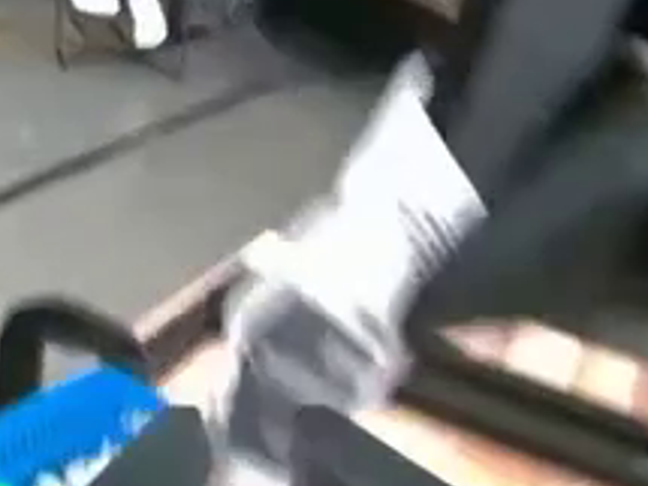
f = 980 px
I want the one farther from the camera, the spot at pixel [173, 25] or the spot at pixel [550, 439]. Format: JSON

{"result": "spot at pixel [173, 25]"}

Range to the spot at pixel [25, 98], in meters? Format: JSON

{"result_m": 3.764}

quick q: the spot at pixel [534, 366] under 0.5 m from the cam? Format: JSON

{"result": false}

